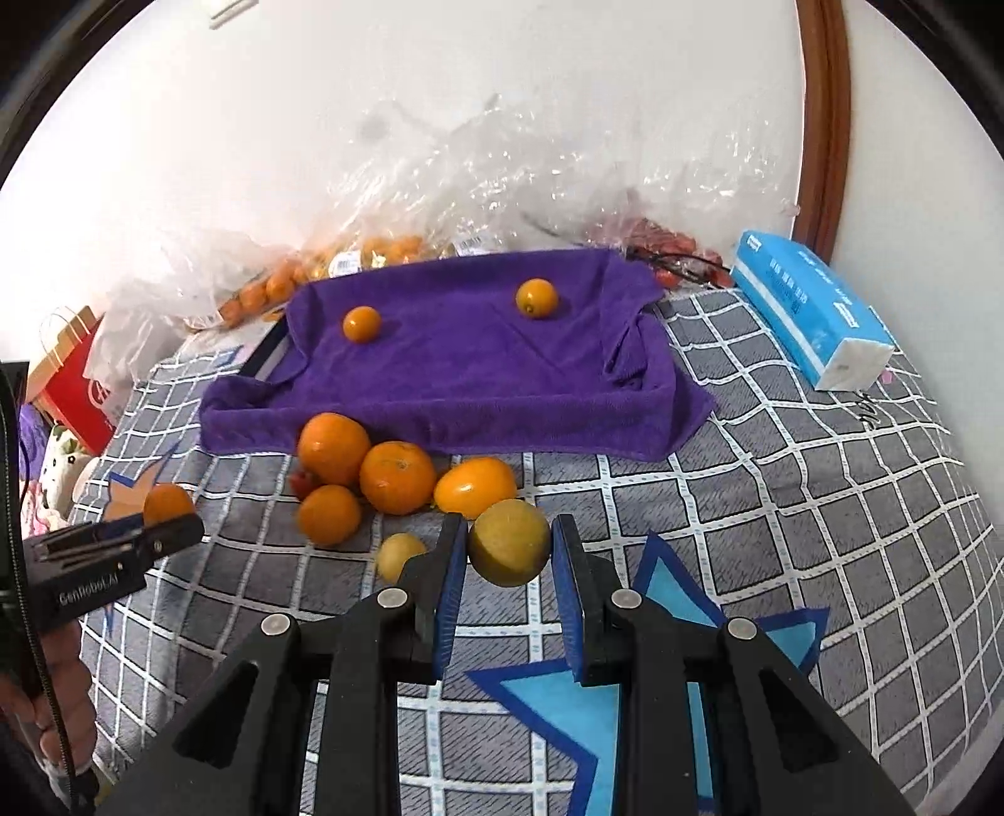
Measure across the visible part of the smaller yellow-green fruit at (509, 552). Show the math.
True span ≈ 2.6 cm
Edge pixels: (505, 499), (513, 587)
Span in pixels = sqrt((513 - 505)^2 + (587 - 499)^2) = 88 px
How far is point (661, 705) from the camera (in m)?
0.045
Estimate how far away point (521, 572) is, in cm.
10.4
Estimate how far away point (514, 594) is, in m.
0.169
